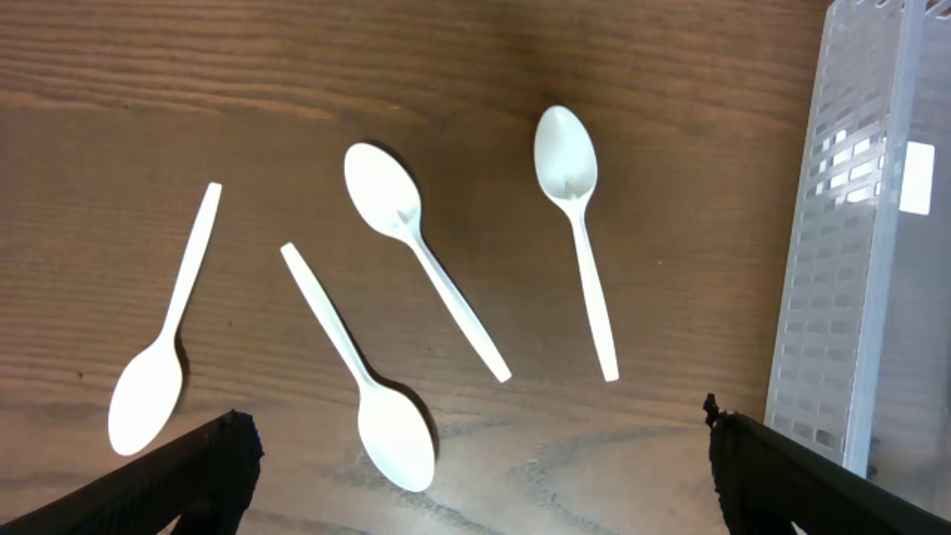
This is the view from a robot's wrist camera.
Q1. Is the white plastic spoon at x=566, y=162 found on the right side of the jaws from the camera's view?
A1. Yep

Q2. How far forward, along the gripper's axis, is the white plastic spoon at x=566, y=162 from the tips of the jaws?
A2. ~22.3 centimeters

